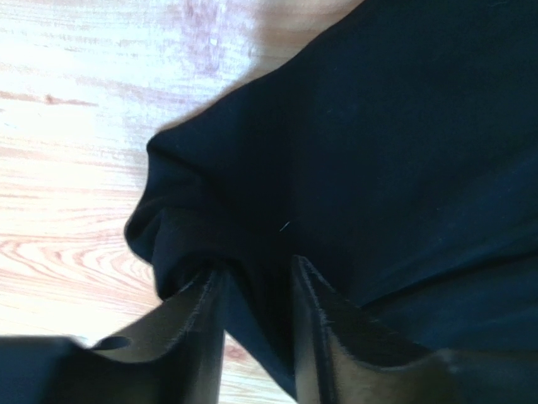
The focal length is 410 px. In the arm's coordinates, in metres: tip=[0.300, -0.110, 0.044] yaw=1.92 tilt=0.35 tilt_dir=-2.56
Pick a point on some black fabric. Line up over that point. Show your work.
Black fabric: pixel (434, 159)
Where the gripper would land: (266, 223)
Offset right in the picture ~ 0.063 m
Offset up in the picture ~ 0.032 m
Picture right, in the arm's axes = (cos(yaw), sin(yaw)) = (cos(1.92), sin(1.92)) = (-0.342, 0.940)
Picture up, in the arm's axes = (-sin(yaw), cos(yaw)) = (-0.940, -0.342)
Move = offset right * picture right + offset up * picture up = 0.063 * (-0.342, 0.940) + 0.032 * (-0.940, -0.342) = (-0.052, 0.048) m
New position = tip + move = (0.300, -0.110) + (-0.052, 0.048) = (0.248, -0.062) m
Length of the move = sqrt((-0.052)**2 + 0.048**2) = 0.071 m
Lined up already (within 0.02 m)? 0.071 >= 0.02, so no
